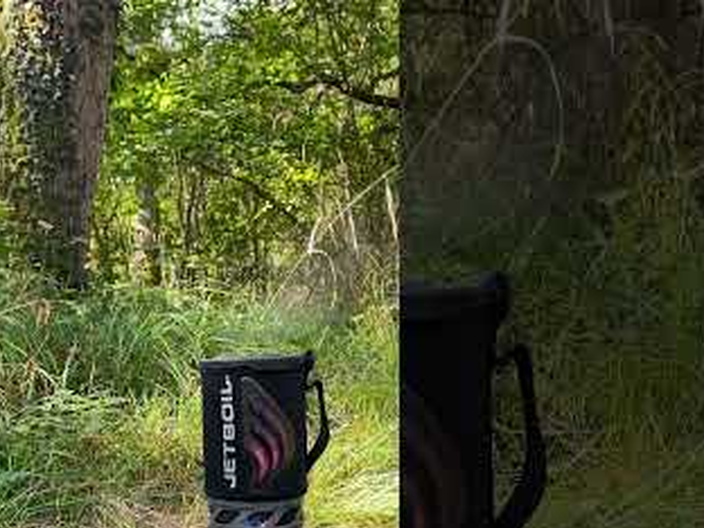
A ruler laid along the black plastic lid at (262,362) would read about 0.10 metres.
